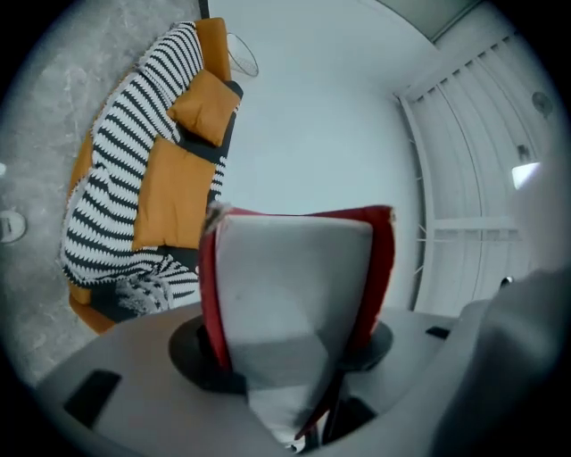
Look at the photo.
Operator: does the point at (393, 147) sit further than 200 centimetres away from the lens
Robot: no
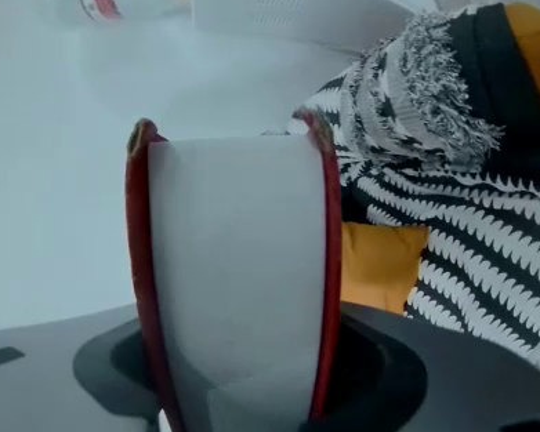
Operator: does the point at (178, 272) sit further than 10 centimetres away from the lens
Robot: no
